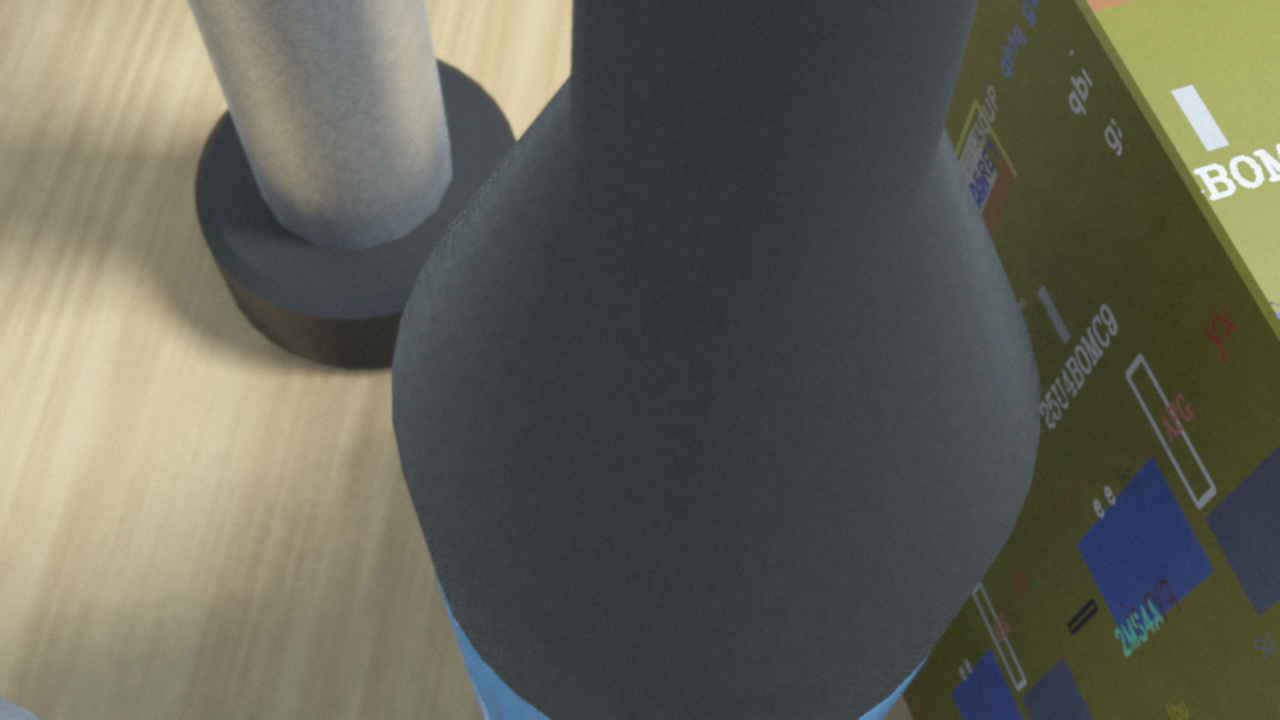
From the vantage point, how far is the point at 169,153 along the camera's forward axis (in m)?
0.41

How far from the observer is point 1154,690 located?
0.707ft

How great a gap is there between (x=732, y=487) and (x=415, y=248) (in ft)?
0.75

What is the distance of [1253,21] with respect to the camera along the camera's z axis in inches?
7.00

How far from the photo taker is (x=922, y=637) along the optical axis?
166 millimetres

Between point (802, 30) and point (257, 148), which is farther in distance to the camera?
point (257, 148)

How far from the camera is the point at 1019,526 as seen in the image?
0.25m

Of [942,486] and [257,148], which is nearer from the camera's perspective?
[942,486]

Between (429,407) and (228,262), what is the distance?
0.694 ft

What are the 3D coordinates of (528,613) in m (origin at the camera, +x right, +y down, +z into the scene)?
(-0.012, 0.027, 0.160)

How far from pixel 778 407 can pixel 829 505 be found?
0.049 feet

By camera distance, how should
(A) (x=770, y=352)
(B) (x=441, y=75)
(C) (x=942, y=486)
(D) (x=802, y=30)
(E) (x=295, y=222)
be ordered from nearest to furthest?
(D) (x=802, y=30) → (A) (x=770, y=352) → (C) (x=942, y=486) → (E) (x=295, y=222) → (B) (x=441, y=75)

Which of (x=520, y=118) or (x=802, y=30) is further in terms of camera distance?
(x=520, y=118)

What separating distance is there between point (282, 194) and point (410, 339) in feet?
0.61

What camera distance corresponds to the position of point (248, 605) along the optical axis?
0.35m

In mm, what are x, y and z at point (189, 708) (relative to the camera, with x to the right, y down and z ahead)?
(-103, 80, 343)

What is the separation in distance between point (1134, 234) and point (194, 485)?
0.834 ft

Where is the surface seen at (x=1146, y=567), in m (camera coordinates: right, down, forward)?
(0.069, 0.028, 0.206)

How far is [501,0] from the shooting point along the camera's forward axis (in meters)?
0.43

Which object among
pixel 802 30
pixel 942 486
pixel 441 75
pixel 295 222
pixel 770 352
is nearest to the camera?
pixel 802 30

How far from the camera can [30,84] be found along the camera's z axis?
16.49 inches

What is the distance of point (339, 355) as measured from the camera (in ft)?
1.22

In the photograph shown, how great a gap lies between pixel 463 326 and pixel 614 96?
0.153 feet
